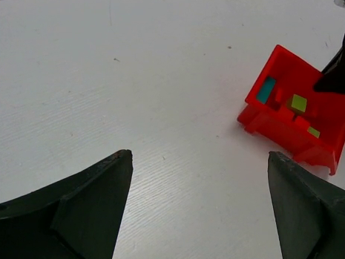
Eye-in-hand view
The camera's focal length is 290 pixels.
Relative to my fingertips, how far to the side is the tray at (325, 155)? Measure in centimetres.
17.3 cm to the right
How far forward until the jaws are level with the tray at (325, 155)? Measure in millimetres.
150 mm
